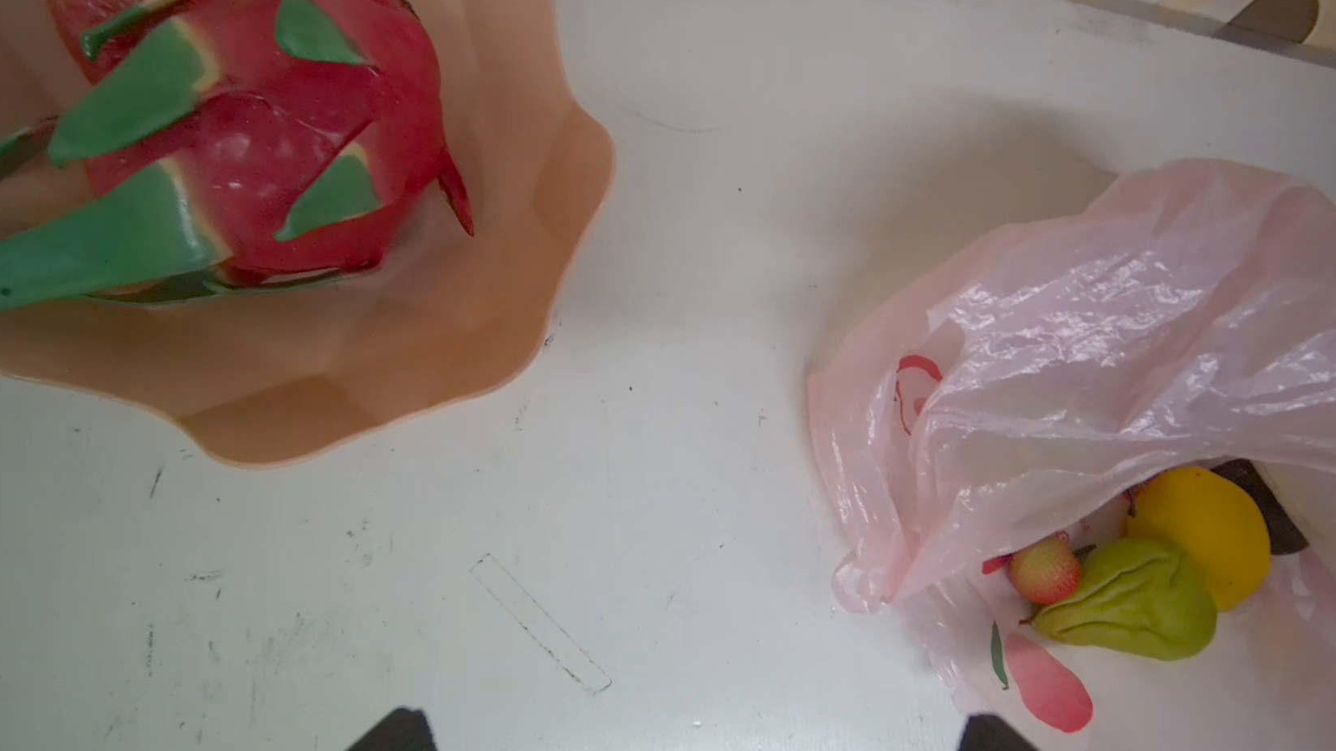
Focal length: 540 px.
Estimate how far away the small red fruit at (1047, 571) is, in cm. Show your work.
Actual size ≈ 3.9 cm
Edge pixels: (1015, 588), (1076, 558)
Size in the image = √((1076 - 1015)² + (588 - 558)²) = 68 px
Depth = focal length · actual size / size in the image = 540 · 3.9 / 68 = 31.0 cm
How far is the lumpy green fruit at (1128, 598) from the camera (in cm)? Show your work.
Actual size ≈ 6.5 cm
Edge pixels: (1119, 651), (1139, 538)
Size in the image = √((1139 - 1119)² + (651 - 538)²) = 115 px
Depth = focal length · actual size / size in the image = 540 · 6.5 / 115 = 30.5 cm
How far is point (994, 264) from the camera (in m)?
0.242
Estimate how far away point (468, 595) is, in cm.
26.8
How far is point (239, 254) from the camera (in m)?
0.192
